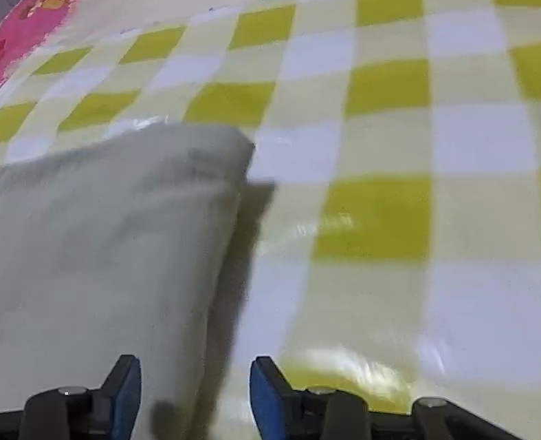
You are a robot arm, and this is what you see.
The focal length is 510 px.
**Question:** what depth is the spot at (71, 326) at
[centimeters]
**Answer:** approximately 20.2 cm

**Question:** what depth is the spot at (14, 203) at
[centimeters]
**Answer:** approximately 27.2 cm

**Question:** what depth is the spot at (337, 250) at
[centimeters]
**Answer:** approximately 23.4 cm

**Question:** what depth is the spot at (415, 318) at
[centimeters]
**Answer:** approximately 19.6 cm

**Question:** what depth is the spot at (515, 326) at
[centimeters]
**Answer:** approximately 18.0 cm

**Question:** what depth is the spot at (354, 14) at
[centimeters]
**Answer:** approximately 38.5 cm

